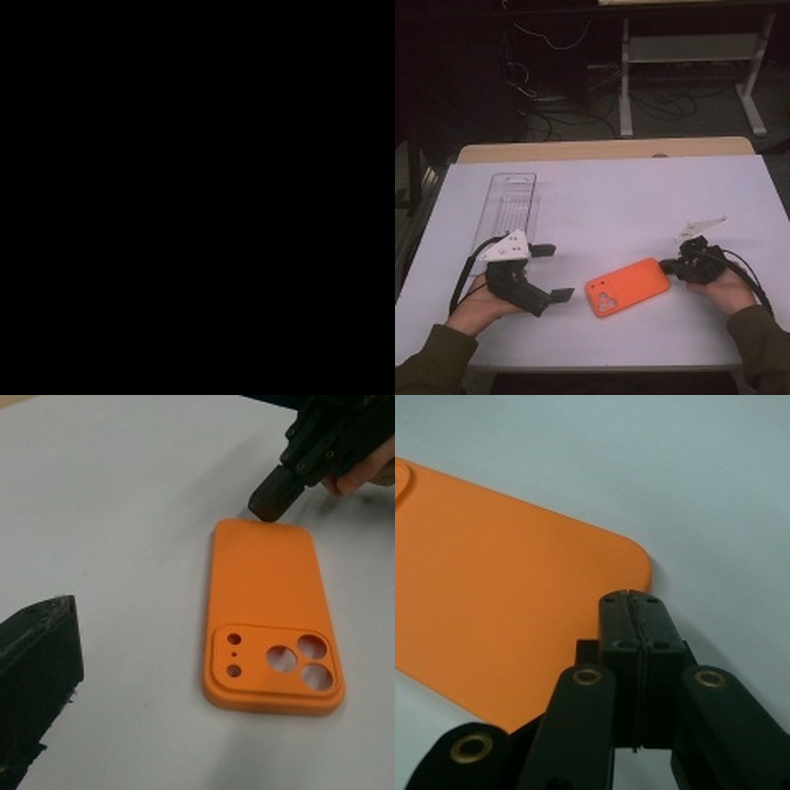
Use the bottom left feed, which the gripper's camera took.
[request] Is the case near (267, 611) more than 170 millimetres wide, edge to edge? Yes or no?
[reply] No
[request] From this vantage point, how far off is the case near (267, 611)? Tell me briefly.
[reply] Approximately 224 millimetres.
